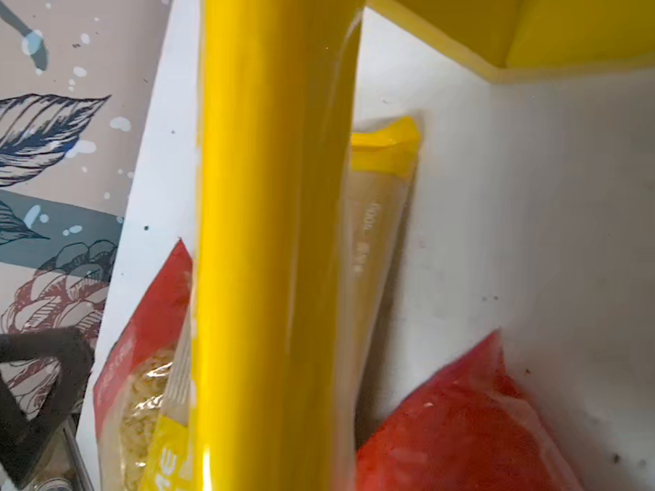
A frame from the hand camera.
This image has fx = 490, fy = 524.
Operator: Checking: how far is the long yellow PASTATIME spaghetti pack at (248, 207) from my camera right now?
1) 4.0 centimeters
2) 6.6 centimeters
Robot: 2
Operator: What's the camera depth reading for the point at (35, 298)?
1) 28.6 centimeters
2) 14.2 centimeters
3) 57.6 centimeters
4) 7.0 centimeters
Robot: 3
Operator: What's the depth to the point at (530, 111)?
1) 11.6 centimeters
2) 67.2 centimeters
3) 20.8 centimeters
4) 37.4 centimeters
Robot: 3
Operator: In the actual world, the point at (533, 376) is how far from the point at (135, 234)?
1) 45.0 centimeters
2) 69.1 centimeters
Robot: 1
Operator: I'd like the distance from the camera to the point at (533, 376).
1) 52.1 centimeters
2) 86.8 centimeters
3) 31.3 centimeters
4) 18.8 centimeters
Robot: 4
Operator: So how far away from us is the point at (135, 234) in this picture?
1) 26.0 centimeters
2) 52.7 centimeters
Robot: 2
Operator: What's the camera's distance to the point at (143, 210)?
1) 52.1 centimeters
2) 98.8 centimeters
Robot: 1
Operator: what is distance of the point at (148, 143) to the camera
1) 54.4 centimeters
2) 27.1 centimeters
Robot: 1
